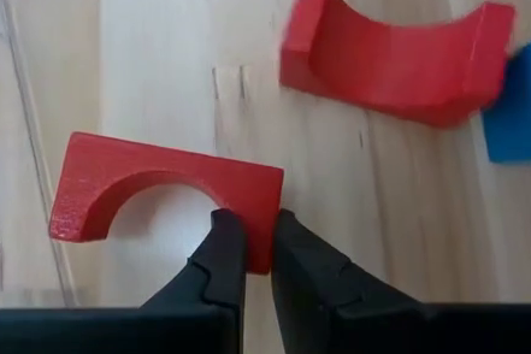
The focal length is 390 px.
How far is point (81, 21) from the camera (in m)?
0.149
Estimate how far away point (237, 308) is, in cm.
6.0
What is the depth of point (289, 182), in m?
0.131
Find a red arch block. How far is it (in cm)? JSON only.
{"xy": [419, 72], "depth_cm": 11.4}
